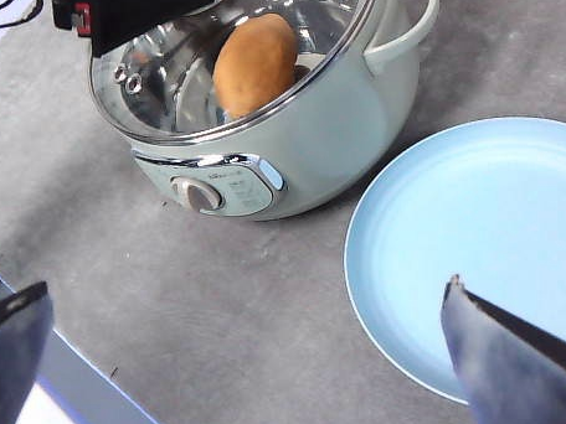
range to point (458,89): 0.47 metres
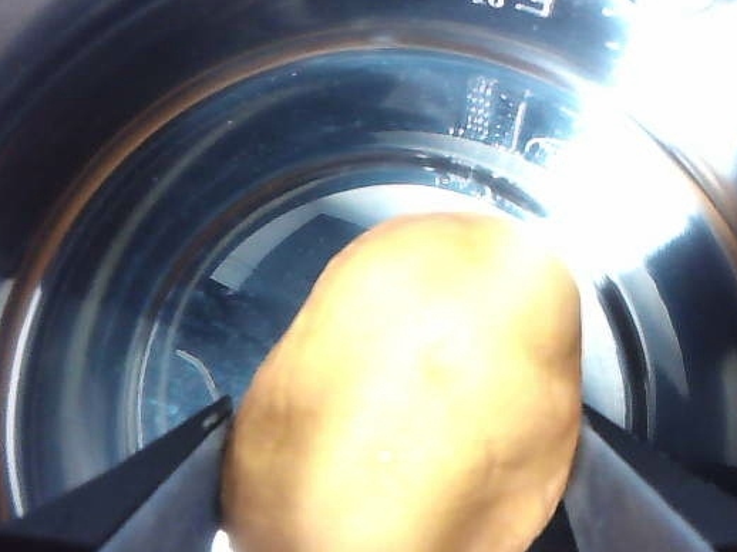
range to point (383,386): 0.09 metres
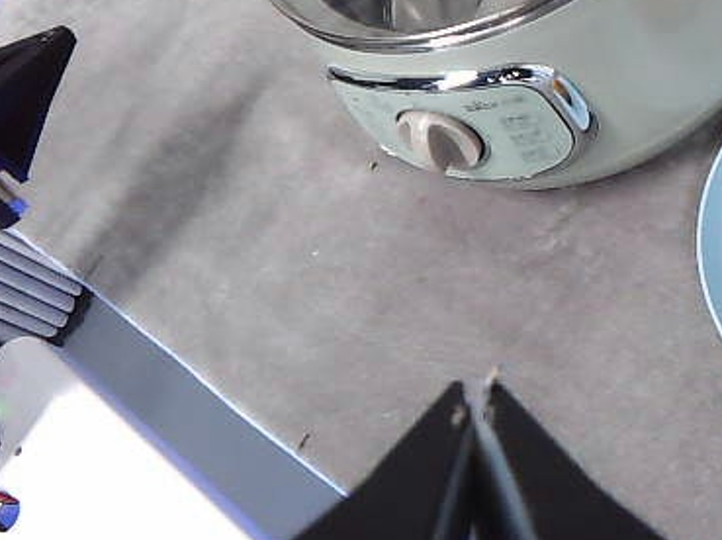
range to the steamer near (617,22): 0.32 metres
